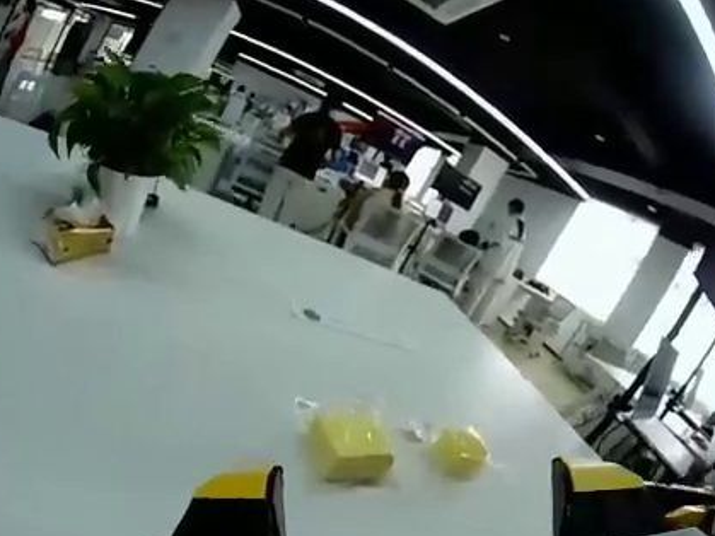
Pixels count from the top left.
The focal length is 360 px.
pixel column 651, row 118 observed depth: 2.33 m
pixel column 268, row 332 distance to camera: 0.60 m
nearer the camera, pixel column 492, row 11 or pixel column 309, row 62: pixel column 492, row 11
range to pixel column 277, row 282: 0.80 m
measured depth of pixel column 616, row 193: 4.59 m
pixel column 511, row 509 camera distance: 0.41 m
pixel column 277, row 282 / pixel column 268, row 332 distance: 0.22 m
